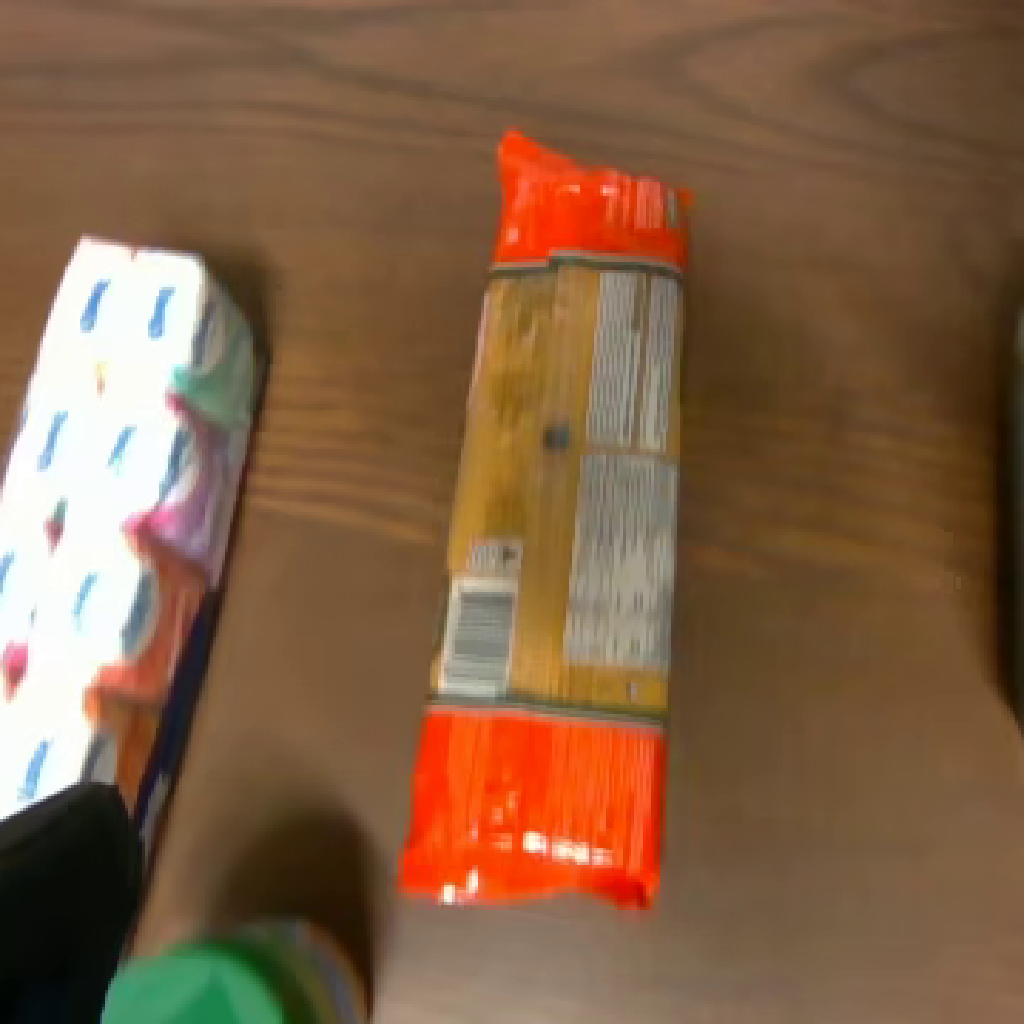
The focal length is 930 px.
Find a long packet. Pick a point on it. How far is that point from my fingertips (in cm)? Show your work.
Where the fingertips would meet: pixel (567, 840), depth: about 9.5 cm
Long packet: pixel (541, 752), depth: about 32.5 cm
Forward = object depth - fingertip depth = 32.5 - 9.5 = 23.0 cm
Right of the fingertips: about -1.1 cm
Down from the fingertips: about 5.0 cm
Total distance = sqrt(forward^2 + right^2 + down^2) = sqrt(23.0^2 + (-1.1)^2 + 5.0^2) = 23.6 cm
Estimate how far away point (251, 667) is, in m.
0.370
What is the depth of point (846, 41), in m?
0.463
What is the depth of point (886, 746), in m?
0.353
